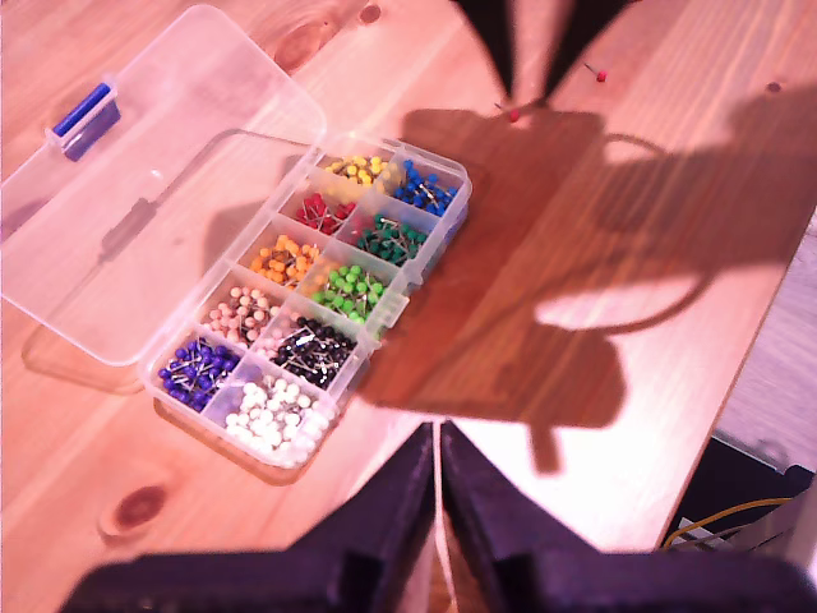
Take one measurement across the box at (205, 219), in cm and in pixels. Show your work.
Real size ≈ 12.5 cm
Edges: (58, 125), (382, 331)
Size in pixels = sqrt((382 - 58)^2 + (331 - 125)^2) = 384 px
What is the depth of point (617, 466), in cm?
18.1
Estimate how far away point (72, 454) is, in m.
0.198
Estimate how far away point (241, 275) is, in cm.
21.3
